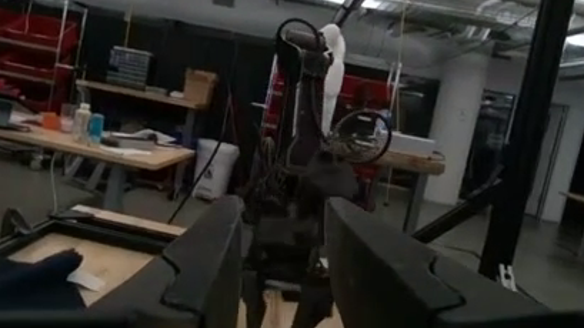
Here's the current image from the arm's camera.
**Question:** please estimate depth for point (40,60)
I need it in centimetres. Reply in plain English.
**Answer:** The camera sees point (40,60) at a depth of 458.2 centimetres.

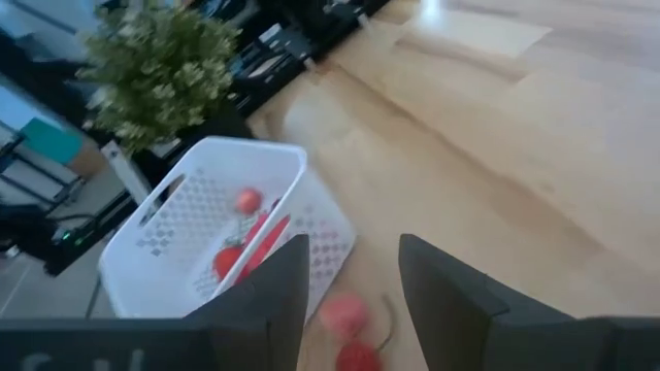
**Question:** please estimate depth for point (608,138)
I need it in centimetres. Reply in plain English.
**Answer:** The camera sees point (608,138) at a depth of 19.9 centimetres.

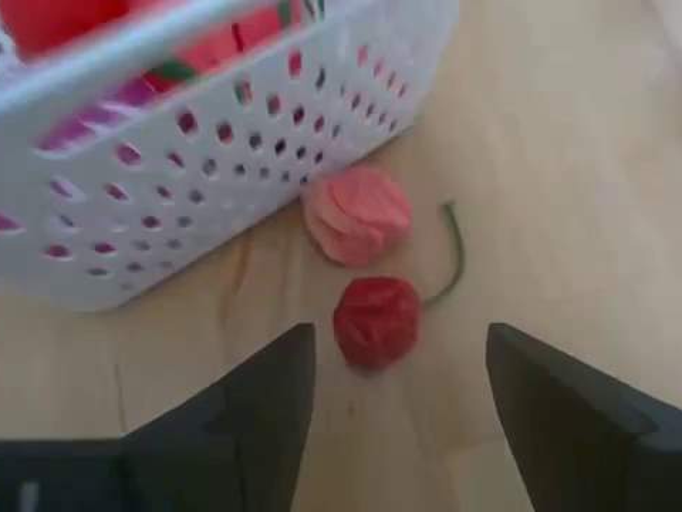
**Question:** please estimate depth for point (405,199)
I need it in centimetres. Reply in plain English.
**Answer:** The camera sees point (405,199) at a depth of 13.5 centimetres.

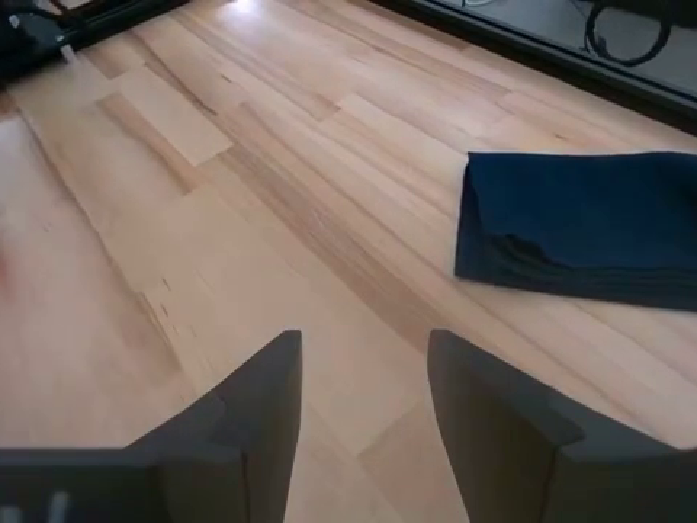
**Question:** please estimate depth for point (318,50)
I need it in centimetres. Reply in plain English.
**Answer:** The camera sees point (318,50) at a depth of 49.3 centimetres.

